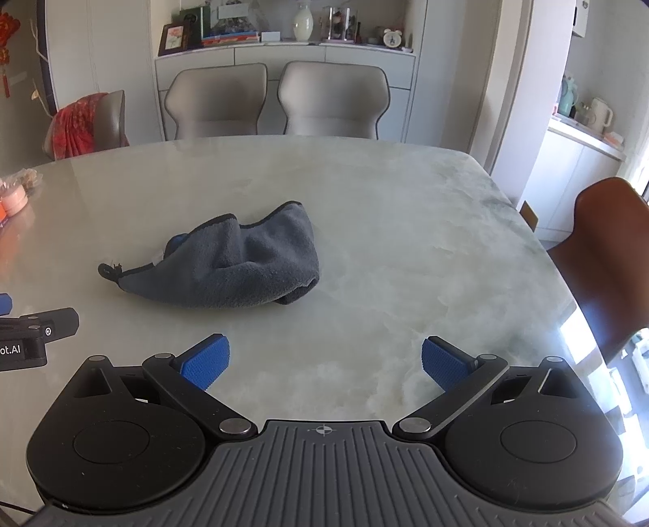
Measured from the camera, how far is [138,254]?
409mm

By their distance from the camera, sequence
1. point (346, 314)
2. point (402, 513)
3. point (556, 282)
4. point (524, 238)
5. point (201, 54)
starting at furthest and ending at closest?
point (201, 54), point (524, 238), point (556, 282), point (346, 314), point (402, 513)

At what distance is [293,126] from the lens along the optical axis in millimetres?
1152

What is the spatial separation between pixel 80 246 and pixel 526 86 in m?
1.569

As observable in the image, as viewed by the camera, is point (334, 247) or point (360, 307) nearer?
point (360, 307)

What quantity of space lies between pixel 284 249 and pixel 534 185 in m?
1.656

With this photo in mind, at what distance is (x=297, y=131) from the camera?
1167mm

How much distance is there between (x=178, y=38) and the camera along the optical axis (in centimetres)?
100.5

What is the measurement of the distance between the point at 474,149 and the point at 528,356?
1.316 m

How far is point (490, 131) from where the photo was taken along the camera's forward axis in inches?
46.02

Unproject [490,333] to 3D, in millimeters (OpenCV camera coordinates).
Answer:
(214, 84, 360)

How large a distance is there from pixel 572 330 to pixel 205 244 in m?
0.544

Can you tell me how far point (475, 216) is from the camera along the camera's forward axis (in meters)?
0.528

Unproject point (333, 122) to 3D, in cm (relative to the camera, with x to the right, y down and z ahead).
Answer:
(1.3, -61.7, 116.1)

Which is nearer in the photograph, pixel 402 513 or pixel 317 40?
pixel 402 513

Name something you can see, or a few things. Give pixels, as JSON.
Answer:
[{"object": "brown chair", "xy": [604, 259]}]

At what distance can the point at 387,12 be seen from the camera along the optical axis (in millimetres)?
1102

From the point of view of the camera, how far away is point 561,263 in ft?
2.347
